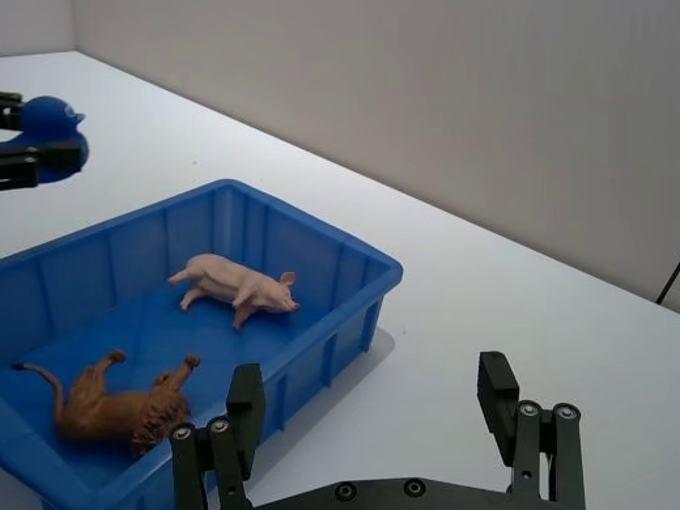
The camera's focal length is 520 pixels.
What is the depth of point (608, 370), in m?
0.411
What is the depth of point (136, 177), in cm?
55.4
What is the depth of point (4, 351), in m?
0.316
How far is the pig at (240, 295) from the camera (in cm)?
38.3
